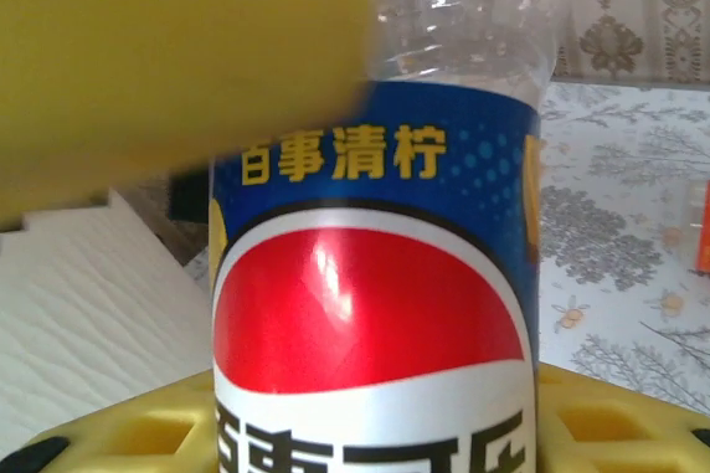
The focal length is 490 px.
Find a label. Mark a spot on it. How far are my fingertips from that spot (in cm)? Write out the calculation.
Where the fingertips would meet: at (377, 379), depth ≈ 9.3 cm
Label: at (374, 241), depth ≈ 5.1 cm
Forward = object depth − fingertip depth = 5.1 − 9.3 = -4.2 cm
Right of the fingertips ≈ -0.1 cm
Down from the fingertips ≈ -3.1 cm
Distance = √(forward² + right² + down²) = √((-4.2)² + (-0.1)² + (-3.1)²) = 5.2 cm
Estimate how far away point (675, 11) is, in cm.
45.0
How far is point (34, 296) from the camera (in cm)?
30.4
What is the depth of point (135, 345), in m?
0.367
